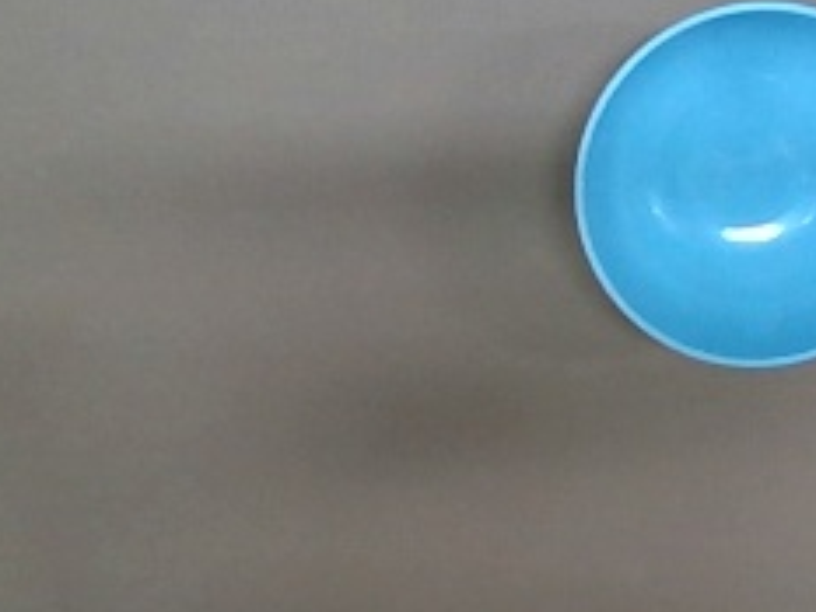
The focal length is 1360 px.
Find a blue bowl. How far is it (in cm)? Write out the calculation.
Position in the image: (758, 162)
Edges: (759, 5), (759, 365)
Size in the image = 365 - 5 = 360 px
True size ≈ 13.4 cm
Depth = focal length × true size / size in the image = 1360 × 13.4 / 360 = 50.6 cm
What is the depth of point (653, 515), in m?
0.58
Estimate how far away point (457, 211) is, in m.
0.54
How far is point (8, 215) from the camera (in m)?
0.53
